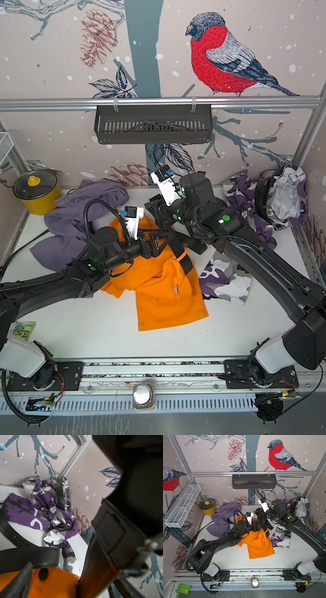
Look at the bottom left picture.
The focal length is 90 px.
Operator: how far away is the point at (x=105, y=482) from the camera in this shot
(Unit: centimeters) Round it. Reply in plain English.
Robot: The z-distance from the camera to the point at (x=105, y=482) is 59 centimeters.
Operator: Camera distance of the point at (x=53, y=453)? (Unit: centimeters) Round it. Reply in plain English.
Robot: The scene depth at the point at (x=53, y=453) is 53 centimeters.
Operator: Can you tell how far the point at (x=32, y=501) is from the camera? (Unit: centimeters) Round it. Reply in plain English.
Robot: In this image, the depth of the point at (x=32, y=501) is roughly 43 centimeters.
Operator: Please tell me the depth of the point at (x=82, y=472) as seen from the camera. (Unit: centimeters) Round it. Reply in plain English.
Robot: Relative to the camera, the point at (x=82, y=472) sits at a depth of 65 centimeters.
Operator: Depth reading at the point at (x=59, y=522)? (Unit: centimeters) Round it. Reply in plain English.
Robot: The point at (x=59, y=522) has a depth from the camera of 46 centimeters.
